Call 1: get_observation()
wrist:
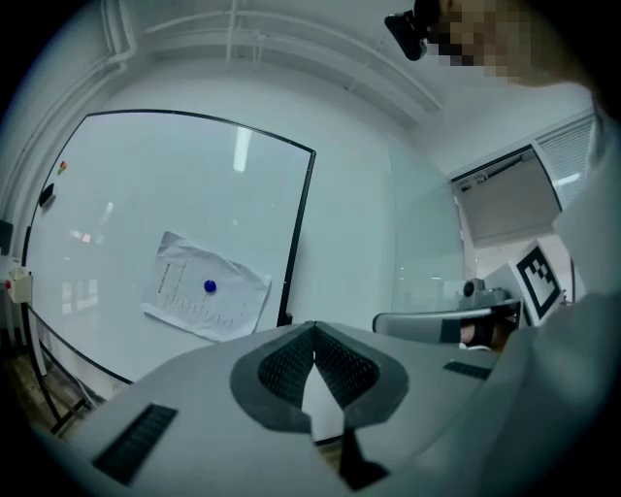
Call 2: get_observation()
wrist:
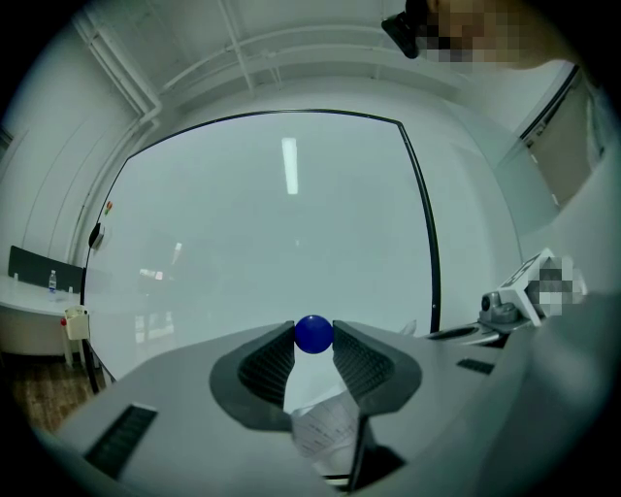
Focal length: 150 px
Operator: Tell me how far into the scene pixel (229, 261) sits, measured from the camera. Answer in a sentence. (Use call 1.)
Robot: From the look of it, pixel (229, 261) is 12.9 inches from the camera.
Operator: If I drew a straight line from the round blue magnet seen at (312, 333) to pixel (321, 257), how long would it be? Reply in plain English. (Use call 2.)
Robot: Straight-line distance, the round blue magnet seen at (312, 333) to pixel (321, 257): 4.8 inches.
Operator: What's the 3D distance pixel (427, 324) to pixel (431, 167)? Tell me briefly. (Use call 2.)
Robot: Going straight from pixel (427, 324) to pixel (431, 167) covers 13.7 inches.
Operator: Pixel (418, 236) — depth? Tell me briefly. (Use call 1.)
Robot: In camera coordinates, pixel (418, 236) has a depth of 28.6 inches.
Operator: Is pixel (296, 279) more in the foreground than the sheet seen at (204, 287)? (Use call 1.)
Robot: no
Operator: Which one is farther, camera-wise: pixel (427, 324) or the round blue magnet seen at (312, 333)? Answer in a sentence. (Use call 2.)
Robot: Out of pixel (427, 324) and the round blue magnet seen at (312, 333), the one further from the camera is pixel (427, 324).
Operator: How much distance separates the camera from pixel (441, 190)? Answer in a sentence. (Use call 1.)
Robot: From where the picture was taken, pixel (441, 190) is about 35.3 inches away.
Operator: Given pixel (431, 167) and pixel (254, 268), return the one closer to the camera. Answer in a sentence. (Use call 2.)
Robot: Measured from the camera, the closer of pixel (431, 167) and pixel (254, 268) is pixel (254, 268).
